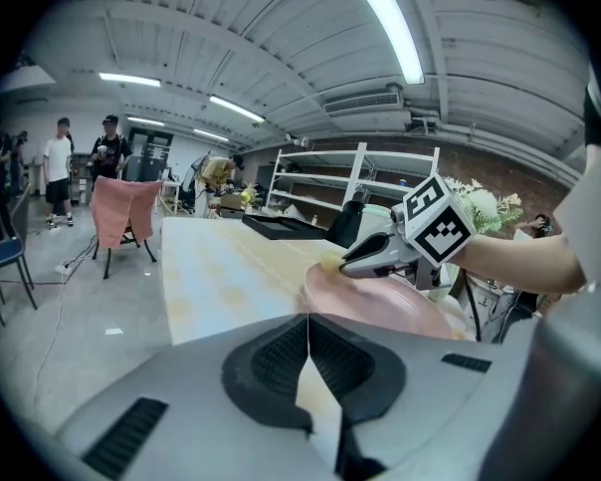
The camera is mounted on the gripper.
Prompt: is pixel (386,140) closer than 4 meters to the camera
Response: Yep

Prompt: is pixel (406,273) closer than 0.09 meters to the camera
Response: Nope

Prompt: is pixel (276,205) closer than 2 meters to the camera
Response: Nope

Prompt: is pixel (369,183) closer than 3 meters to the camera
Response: Yep

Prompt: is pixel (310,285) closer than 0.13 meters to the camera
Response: Nope

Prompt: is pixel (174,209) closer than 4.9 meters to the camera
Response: Yep

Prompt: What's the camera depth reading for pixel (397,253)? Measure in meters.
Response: The z-distance from the camera to pixel (397,253) is 0.18 meters.

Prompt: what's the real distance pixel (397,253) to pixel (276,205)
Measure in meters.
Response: The distance separating pixel (397,253) and pixel (276,205) is roughly 3.18 meters.

